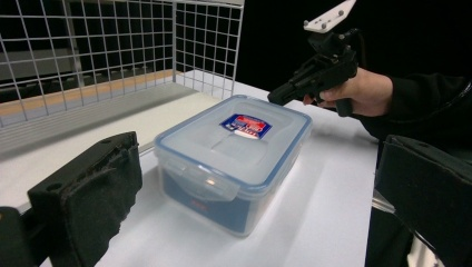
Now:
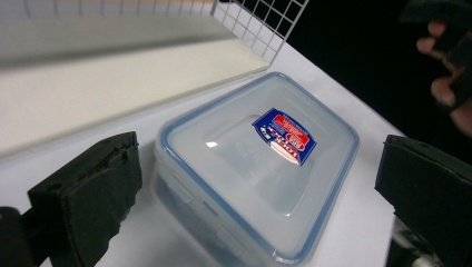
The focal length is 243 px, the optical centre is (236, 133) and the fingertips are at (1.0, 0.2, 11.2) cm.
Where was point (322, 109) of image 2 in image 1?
[275, 107]
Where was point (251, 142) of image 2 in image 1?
[220, 133]
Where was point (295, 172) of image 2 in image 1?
[256, 143]
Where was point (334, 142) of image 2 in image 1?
[288, 124]
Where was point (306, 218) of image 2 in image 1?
[269, 164]
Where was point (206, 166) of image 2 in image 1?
[189, 150]
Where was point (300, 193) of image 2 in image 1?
[261, 154]
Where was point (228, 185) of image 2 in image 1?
[206, 156]
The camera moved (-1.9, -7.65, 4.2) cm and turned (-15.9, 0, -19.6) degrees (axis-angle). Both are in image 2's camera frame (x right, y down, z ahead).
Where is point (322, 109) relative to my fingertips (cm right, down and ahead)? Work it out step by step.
Match in image 1: (275, 107)
Lens distortion: small
Without the rotation = (275, 107) rotated by (15.9, 0, 19.6) degrees = (296, 52)
Disparity in y = 52 − 109 = -57 px
Pixels from centre = 52 − 133 = -81 px
Depth = (focal length × move down − pixels from centre × move ahead) ÷ disparity = (243 × (-7.65) − (-81) × 4.2) ÷ (-57) = (-1858.95 − (-340.2)) ÷ (-57) = -1518.75 ÷ (-57) = 26.6 cm
Right of the camera = (x − centre x) × depth ÷ focal length = (322 − 236) × 26.6 ÷ 243 = 9.4 cm
Down from the camera = (y − centre y) × depth ÷ focal length = (109 − 133) × 26.6 ÷ 243 = -2.6 cm
Offset = (right, down, depth) − fingertips = (9.4, -2.6, 26.6) − (1.0, 0.2, 11.2) = (8.4, -2.8, 15.4) cm
Between the fingers? no
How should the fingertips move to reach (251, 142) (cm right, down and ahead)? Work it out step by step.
Match in image 1: (220, 133)
Lens distortion: small
Without the rotation = (220, 133) rotated by (15.9, 0, 19.6) degrees = (232, 59)
Disparity in y = 59 − 142 = -83 px
Pixels from centre = 59 − 133 = -74 px
Depth = (focal length × move down − pixels from centre × move ahead) ÷ disparity = (243 × (-7.65) − (-74) × 4.2) ÷ (-83) = (-1858.95 − (-310.8)) ÷ (-83) = -1548.15 ÷ (-83) = 18.7 cm
Right of the camera = (x − centre x) × depth ÷ focal length = (251 − 236) × 18.7 ÷ 243 = 1.2 cm
Down from the camera = (y − centre y) × depth ÷ focal length = (142 − 133) × 18.7 ÷ 243 = 0.7 cm
Offset = (right, down, depth) − fingertips = (1.2, 0.7, 18.7) − (1.0, 0.2, 11.2) = (0.2, 0.5, 7.5) cm
Between the fingers? no
